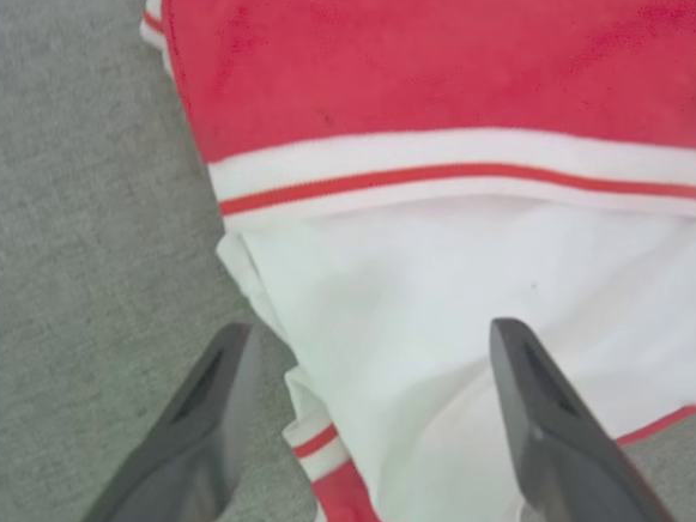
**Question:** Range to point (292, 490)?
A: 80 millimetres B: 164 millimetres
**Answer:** B

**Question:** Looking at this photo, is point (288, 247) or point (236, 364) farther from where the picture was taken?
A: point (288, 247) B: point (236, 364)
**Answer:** A

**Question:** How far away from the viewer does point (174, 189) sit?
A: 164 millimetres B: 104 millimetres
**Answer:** A

